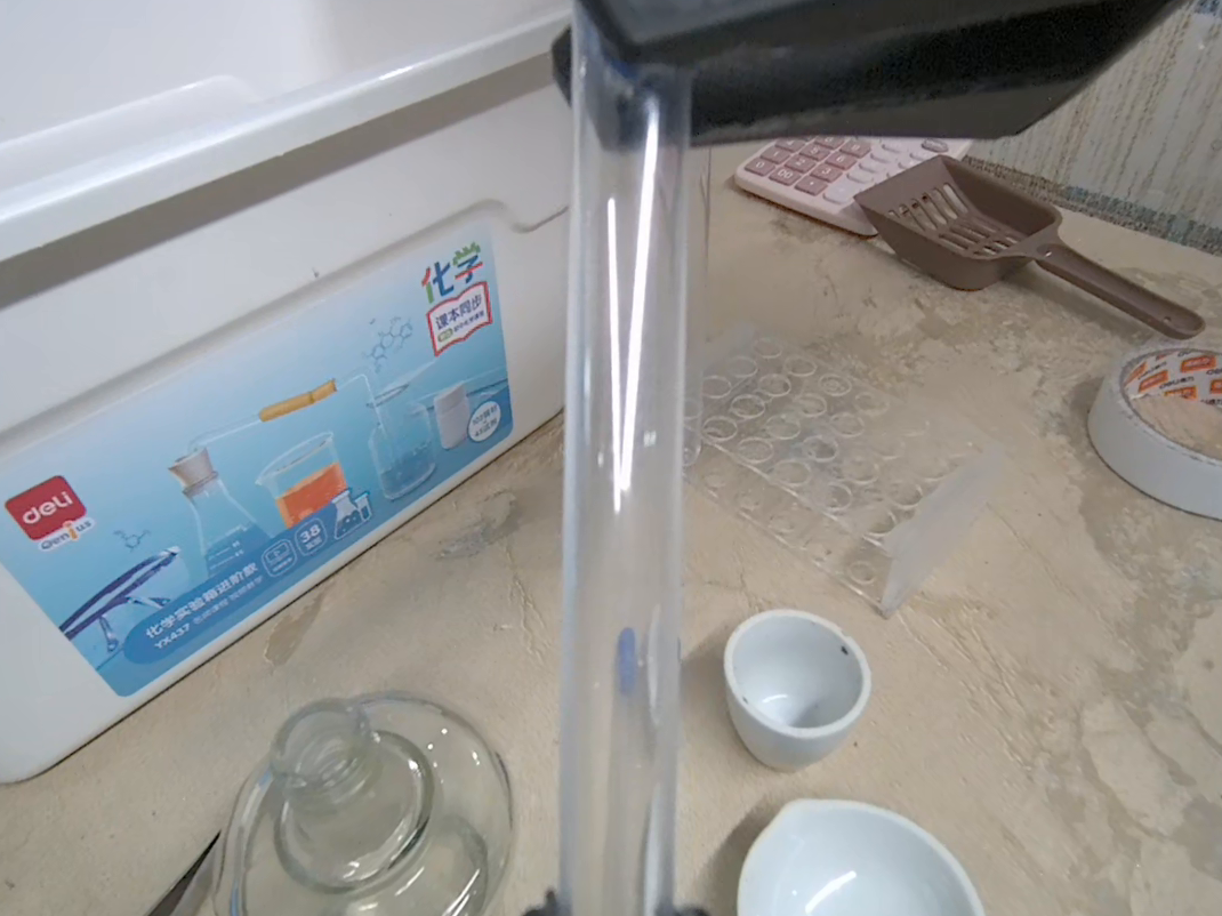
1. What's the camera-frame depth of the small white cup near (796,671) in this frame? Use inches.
Looks like 10.3 inches.
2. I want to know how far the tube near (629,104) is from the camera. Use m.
Roughly 0.102 metres from the viewpoint.
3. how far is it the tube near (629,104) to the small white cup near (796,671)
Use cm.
That's roughly 19.8 centimetres.
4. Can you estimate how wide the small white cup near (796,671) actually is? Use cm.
About 4.8 centimetres across.
